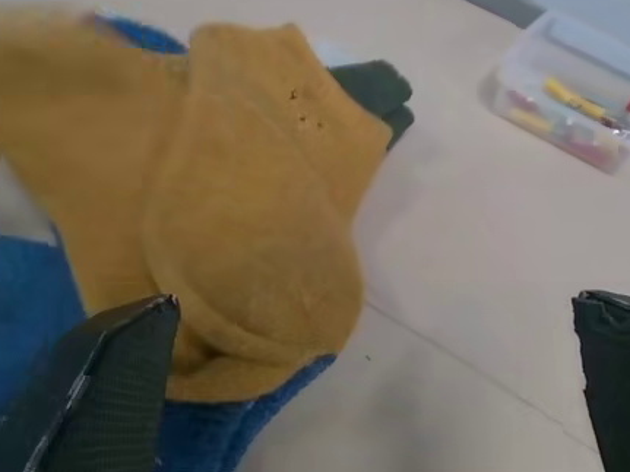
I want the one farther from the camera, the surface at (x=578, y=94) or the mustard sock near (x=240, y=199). The surface at (x=578, y=94).
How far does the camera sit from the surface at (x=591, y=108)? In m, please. 0.393 m.
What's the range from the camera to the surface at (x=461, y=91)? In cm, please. 38.1 cm.
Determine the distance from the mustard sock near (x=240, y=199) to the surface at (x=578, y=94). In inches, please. 12.1 in.
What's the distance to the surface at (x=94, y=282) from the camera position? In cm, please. 16.1 cm.
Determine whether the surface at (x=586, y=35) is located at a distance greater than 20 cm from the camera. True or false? True.
